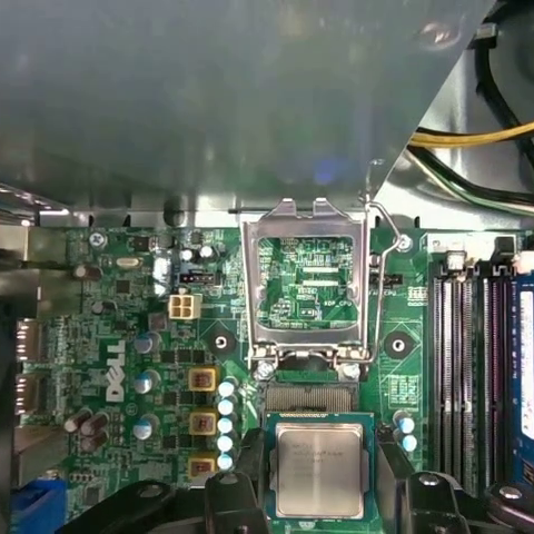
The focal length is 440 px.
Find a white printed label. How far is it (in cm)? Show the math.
Pixel: (525, 295)
Endpoints: (526, 291), (528, 437)
Span in pixels = sqrt((528 - 526)^2 + (437 - 291)^2) = 146 px
Physical span ≈ 5.3 cm
Distance = focal length * physical span / span in pixels = 440 * 5.3 / 146 = 16.0 cm
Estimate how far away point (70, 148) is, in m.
0.113
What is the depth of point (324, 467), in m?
0.149
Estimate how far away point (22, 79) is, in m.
0.076
